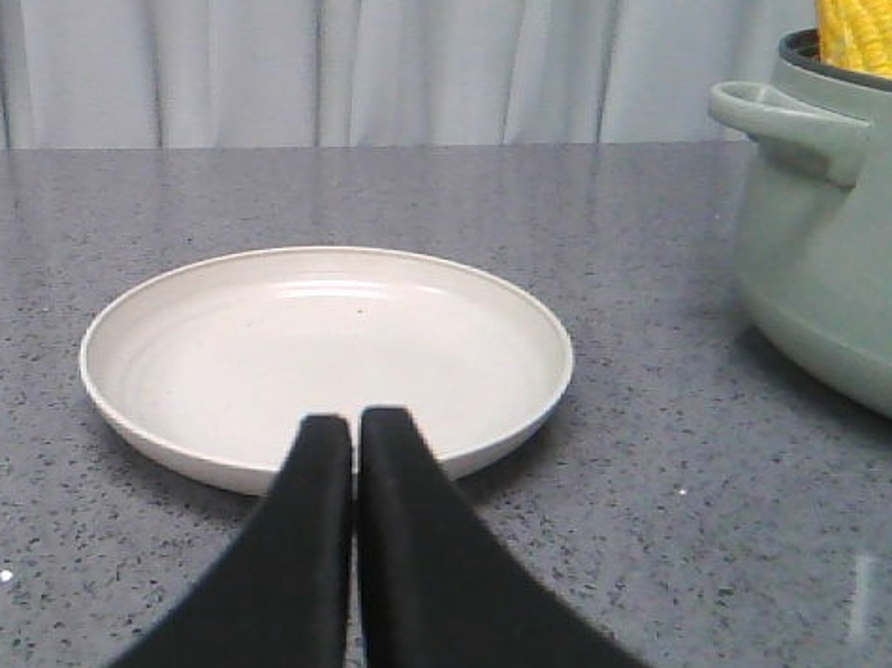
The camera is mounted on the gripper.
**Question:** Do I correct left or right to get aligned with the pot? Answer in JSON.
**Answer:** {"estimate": "right"}

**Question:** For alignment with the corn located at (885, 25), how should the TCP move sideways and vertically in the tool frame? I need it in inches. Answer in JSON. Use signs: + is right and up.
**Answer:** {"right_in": 8.5, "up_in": 0.5}

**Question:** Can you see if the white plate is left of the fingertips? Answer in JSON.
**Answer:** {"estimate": true}

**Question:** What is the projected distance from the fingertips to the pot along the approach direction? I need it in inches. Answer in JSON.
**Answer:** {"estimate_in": 8.6}

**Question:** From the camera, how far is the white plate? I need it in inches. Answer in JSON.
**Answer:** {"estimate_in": 15.6}

